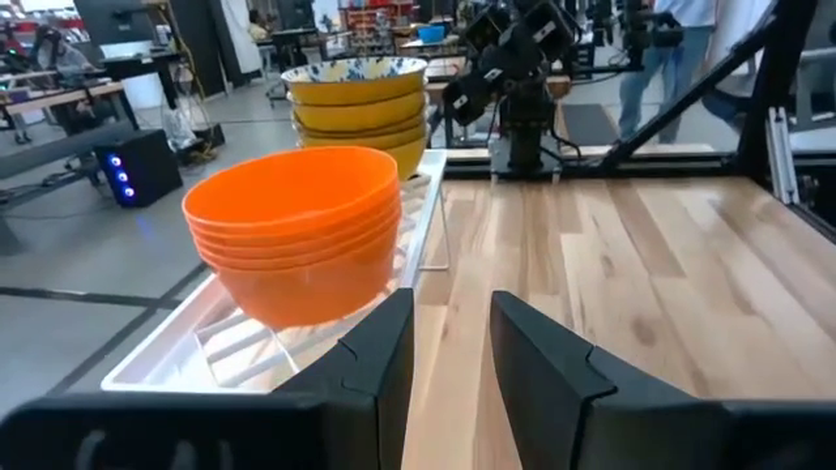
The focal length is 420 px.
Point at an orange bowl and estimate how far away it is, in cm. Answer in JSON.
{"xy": [294, 193], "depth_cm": 29.2}
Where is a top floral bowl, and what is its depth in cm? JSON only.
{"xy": [361, 84], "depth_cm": 30.9}
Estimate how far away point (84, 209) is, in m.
3.18
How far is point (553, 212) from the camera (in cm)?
65.4
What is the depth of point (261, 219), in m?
0.28
